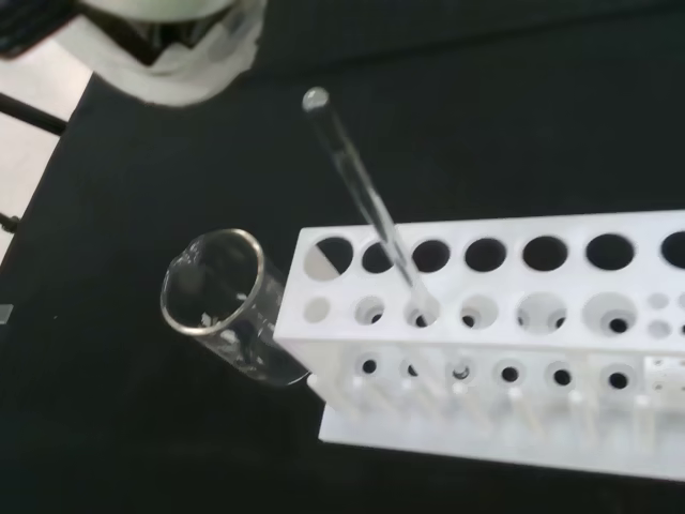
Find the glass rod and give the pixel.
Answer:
[363,198]

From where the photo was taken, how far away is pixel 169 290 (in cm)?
38.7

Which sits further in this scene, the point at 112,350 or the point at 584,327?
the point at 112,350

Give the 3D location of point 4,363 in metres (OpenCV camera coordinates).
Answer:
(-0.283, 0.088, 0.548)

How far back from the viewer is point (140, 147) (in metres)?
0.633

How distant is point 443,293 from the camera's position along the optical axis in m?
0.323

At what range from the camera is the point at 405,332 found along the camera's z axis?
0.320 m

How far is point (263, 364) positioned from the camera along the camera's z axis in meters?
0.407

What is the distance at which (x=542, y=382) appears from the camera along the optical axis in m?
0.366

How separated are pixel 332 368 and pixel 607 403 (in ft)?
0.490

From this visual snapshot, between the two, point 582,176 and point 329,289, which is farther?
point 582,176

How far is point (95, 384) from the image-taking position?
49.9 centimetres

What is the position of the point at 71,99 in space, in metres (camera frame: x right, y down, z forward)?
(-0.829, -0.480, 1.992)

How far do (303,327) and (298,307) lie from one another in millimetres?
13

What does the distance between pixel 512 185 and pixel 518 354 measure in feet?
0.422

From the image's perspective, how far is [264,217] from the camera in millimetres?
522

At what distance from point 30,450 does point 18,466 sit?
0.014 metres

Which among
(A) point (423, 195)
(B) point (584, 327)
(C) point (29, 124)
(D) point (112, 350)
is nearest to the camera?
(B) point (584, 327)
